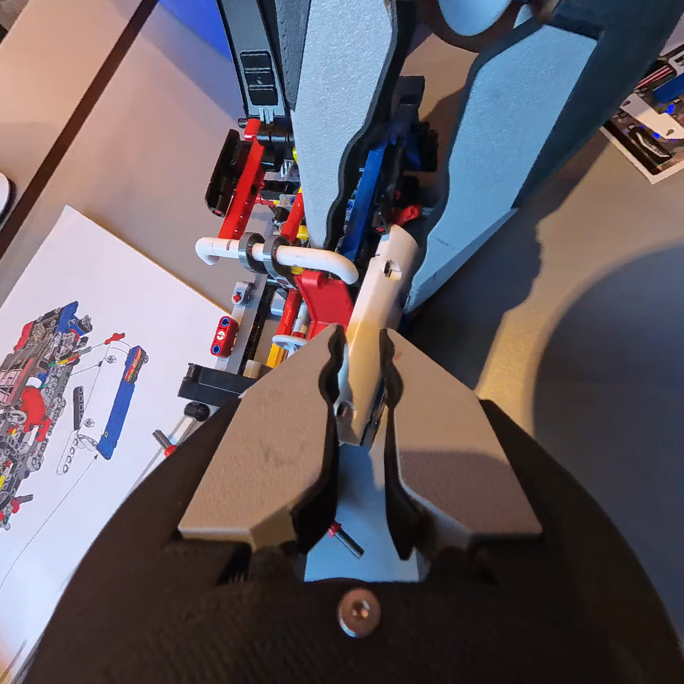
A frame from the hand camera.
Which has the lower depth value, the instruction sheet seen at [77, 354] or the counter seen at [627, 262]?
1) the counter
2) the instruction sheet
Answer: 1) the counter
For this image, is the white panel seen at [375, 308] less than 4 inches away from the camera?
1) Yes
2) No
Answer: 2) No
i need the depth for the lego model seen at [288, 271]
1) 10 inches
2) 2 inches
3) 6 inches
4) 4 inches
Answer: 3) 6 inches
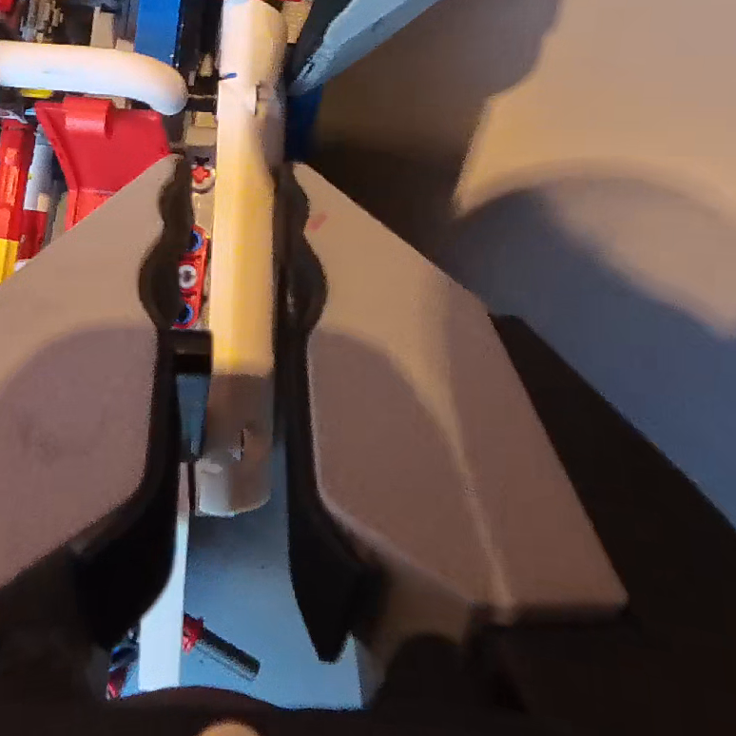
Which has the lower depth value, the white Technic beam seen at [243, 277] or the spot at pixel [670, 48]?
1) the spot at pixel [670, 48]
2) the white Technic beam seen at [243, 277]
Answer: 2) the white Technic beam seen at [243, 277]
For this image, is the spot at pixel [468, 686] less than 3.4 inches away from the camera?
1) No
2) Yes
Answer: 2) Yes
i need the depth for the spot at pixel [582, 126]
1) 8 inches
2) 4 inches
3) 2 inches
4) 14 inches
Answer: 1) 8 inches
